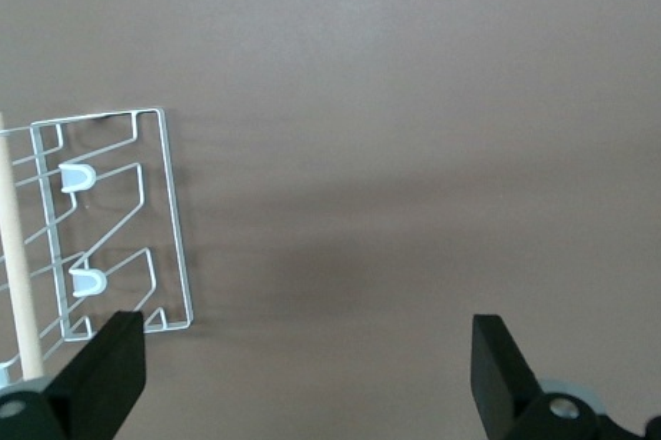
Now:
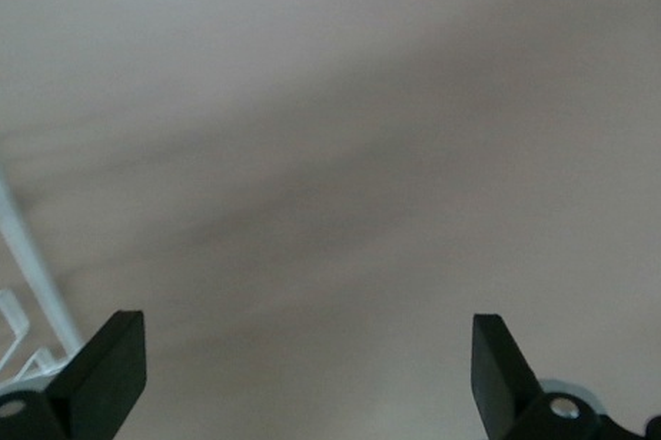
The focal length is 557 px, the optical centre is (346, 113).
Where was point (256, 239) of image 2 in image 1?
[364, 260]
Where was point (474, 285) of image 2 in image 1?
[551, 357]
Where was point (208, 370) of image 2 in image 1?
[291, 369]
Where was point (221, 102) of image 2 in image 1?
[364, 132]
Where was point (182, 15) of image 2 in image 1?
[351, 53]
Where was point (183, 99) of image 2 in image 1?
[334, 123]
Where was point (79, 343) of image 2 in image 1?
[191, 312]
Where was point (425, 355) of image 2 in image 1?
hidden
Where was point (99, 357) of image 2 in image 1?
on the gripper
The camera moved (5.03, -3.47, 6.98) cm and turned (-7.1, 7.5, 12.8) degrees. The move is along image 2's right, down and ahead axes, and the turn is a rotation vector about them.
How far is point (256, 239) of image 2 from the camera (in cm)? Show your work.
In image 1: (364, 260)
Lens distortion: small
With the camera's turn undone = (364, 260) rotated by (7.1, -7.5, -12.8) degrees = (316, 189)
Shift in x = 316 - 256 = 60 px
Pixels from centre = 316 - 346 = -30 px
Depth = (focal length · move right - pixels from centre · move ahead) / shift = (557 · 5.03 - (-30) · 6.98) / 60 = (2801.71 - (-209.4)) / 60 = 3011.11 / 60 = 50.2 cm
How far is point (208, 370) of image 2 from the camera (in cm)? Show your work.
In image 1: (291, 369)
Lens distortion: small
With the camera's turn undone = (291, 369) rotated by (7.1, -7.5, -12.8) degrees = (270, 306)
Shift in y = 306 - 370 = -64 px
Pixels from centre = 306 - 113 = 193 px
Depth = (focal length · move down - pixels from centre · move ahead) / shift = (557 · (-3.47) - 193 · 6.98) / (-64) = (-1932.79 - 1347.14) / (-64) = -3279.93 / (-64) = 51.2 cm
